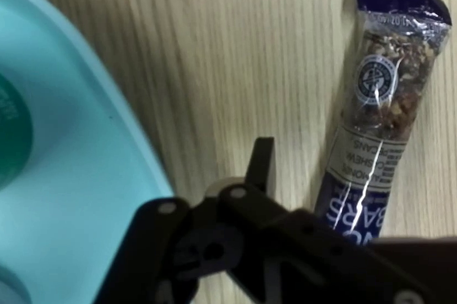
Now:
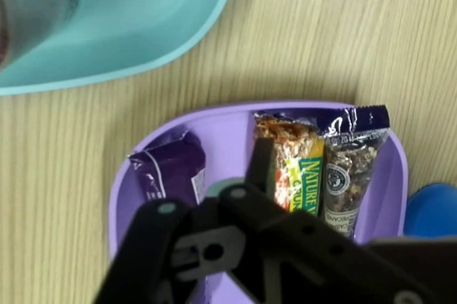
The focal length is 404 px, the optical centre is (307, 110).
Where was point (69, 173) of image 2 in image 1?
out of view
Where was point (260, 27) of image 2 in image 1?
hidden
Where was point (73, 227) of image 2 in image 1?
out of view
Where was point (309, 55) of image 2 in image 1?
hidden
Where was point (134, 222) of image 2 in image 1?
on the gripper
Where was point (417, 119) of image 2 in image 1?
out of view
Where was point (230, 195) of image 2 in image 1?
on the gripper
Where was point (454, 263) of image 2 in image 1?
on the gripper
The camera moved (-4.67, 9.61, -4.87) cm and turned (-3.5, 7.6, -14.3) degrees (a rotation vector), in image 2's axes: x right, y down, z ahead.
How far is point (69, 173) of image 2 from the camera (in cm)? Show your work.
Same point in image 1: out of view, so can't triangulate
Estimated depth ≈ 24.2 cm
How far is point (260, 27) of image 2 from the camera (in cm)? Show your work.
Same point in image 1: hidden, so can't triangulate
Estimated depth ≈ 24.2 cm
